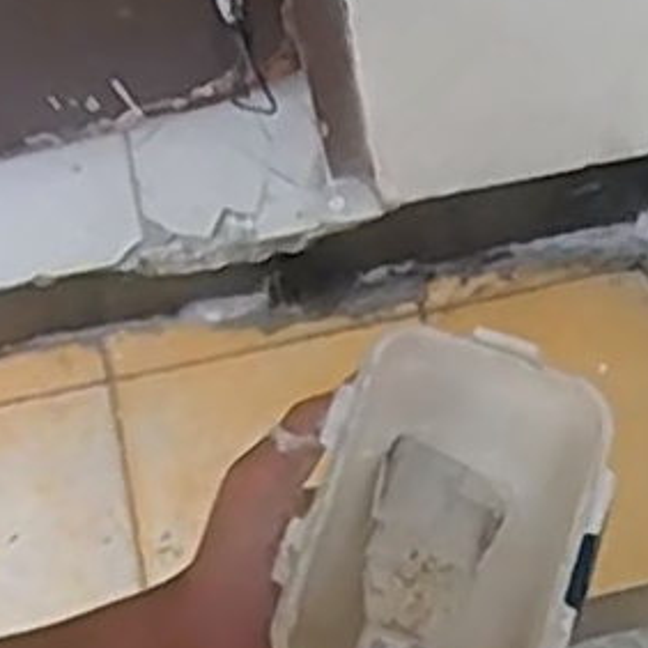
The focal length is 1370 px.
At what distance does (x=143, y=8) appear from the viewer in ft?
3.414

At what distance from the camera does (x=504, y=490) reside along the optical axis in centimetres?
52.7

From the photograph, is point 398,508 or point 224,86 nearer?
point 398,508

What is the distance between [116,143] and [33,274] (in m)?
0.135

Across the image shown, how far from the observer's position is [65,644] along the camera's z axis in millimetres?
496

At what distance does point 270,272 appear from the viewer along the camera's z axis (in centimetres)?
123.7

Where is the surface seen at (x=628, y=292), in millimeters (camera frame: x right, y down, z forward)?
(285, -29, 1263)

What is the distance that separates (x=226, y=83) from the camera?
45.33 inches

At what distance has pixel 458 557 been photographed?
50.3 centimetres

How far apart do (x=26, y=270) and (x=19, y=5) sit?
0.934ft

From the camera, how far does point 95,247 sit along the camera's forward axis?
3.956ft

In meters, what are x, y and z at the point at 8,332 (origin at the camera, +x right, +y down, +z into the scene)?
(-0.288, 0.008, 1.290)

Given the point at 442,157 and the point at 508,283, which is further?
the point at 508,283

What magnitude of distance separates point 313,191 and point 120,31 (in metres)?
0.215

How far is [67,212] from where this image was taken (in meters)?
1.200

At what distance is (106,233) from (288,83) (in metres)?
0.207

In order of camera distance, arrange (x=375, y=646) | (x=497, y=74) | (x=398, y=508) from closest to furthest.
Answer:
(x=375, y=646) < (x=398, y=508) < (x=497, y=74)

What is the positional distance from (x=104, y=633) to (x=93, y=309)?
2.638 ft

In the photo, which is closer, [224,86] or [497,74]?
[497,74]

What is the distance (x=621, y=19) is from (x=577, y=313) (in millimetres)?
402

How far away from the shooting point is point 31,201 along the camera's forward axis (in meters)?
1.196

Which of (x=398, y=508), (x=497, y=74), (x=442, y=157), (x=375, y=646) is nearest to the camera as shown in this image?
(x=375, y=646)

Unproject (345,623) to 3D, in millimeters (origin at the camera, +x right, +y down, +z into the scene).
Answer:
(8, 112, 507)
